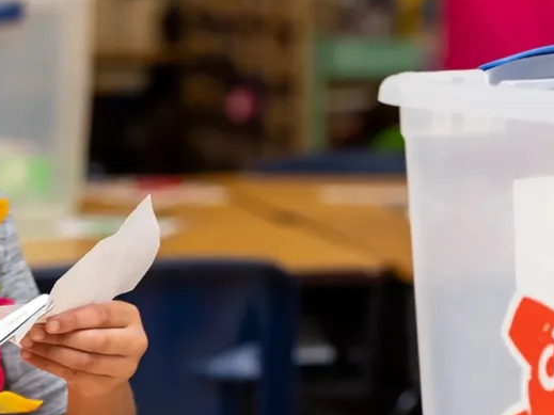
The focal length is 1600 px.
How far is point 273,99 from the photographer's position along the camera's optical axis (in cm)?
553

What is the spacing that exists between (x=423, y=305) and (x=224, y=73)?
540 centimetres

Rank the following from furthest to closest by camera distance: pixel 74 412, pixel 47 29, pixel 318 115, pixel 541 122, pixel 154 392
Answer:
pixel 318 115
pixel 47 29
pixel 154 392
pixel 74 412
pixel 541 122

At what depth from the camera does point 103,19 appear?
21.4 ft

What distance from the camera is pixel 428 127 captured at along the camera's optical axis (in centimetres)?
80

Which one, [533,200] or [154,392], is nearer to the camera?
[533,200]

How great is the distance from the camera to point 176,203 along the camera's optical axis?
2.60 metres

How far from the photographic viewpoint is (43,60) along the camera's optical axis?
2197mm

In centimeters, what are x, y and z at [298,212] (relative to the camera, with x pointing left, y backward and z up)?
(-3, -253, -1)

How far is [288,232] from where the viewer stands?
2315 millimetres

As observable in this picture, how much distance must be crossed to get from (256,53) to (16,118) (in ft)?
11.7

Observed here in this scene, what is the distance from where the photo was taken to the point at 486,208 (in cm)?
77

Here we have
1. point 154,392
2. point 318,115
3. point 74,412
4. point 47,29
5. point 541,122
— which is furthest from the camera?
point 318,115

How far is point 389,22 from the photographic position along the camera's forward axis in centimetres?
497

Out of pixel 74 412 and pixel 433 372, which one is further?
pixel 74 412

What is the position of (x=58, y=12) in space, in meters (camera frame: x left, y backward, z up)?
(0.30, -2.19, 0.27)

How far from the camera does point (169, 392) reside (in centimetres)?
181

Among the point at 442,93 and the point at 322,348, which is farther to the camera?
the point at 322,348

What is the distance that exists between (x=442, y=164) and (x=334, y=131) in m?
4.42

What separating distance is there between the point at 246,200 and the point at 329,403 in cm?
42

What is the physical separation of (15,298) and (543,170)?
53cm

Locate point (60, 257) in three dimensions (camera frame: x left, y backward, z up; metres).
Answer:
(0.28, -2.03, -0.06)

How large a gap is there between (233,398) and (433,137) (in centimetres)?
108
